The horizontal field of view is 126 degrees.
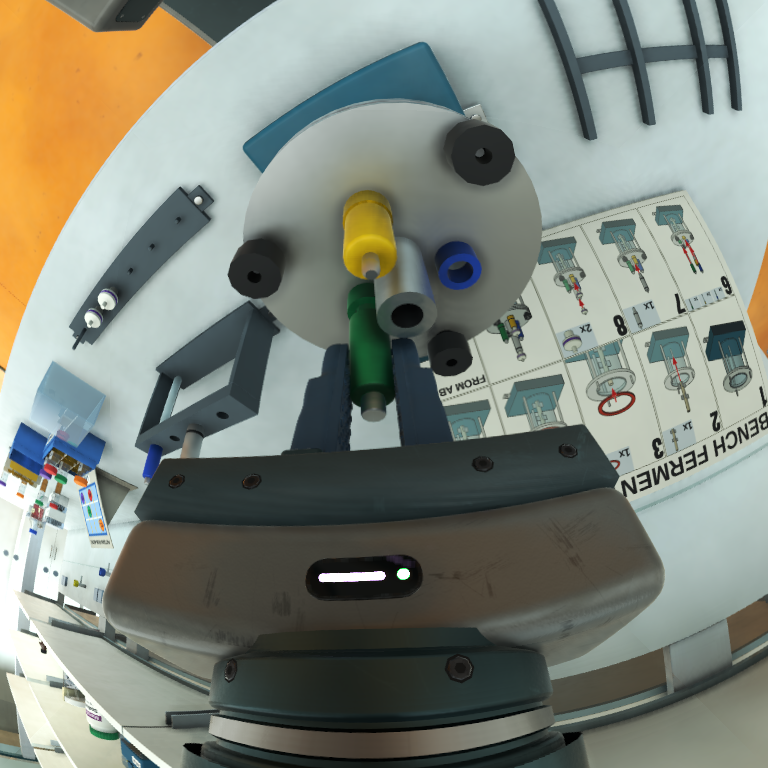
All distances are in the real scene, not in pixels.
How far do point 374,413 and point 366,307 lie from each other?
2.31 inches

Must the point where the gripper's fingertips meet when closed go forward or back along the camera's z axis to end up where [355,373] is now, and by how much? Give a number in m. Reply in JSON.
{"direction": "back", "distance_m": 0.024}

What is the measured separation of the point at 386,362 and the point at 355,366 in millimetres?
13

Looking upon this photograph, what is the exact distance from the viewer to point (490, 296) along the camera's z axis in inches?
7.23

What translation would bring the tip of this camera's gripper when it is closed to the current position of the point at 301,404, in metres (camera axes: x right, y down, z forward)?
(-0.129, 0.045, 0.397)

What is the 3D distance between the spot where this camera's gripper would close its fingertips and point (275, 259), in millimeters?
64

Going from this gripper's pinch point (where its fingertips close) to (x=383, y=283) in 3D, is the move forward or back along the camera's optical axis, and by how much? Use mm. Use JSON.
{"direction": "back", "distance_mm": 28}

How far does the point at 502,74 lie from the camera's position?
0.204 metres

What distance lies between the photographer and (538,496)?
0.062m

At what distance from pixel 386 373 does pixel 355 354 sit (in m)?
0.017

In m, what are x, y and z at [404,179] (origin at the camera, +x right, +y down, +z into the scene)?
(0.009, -0.086, 0.130)

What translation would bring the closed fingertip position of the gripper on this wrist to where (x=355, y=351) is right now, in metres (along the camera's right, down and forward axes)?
(-0.006, -0.002, -0.016)

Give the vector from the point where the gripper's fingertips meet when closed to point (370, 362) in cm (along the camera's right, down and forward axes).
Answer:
(0.0, 0.3, -2.3)

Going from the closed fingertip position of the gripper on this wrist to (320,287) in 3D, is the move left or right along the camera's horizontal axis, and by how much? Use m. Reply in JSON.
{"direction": "left", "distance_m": 0.027}

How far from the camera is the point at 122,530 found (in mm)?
1222

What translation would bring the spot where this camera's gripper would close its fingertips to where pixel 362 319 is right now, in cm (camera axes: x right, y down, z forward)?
(-0.4, -1.8, -0.7)

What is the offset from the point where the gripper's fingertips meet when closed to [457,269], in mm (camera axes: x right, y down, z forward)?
(43, -47, 5)

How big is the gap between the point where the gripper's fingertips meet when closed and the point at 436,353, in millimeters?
44

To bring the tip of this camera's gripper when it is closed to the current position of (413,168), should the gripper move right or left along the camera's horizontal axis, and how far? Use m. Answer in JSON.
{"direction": "right", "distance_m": 0.018}

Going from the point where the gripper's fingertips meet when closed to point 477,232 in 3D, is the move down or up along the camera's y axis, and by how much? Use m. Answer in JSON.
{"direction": "up", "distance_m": 0.061}
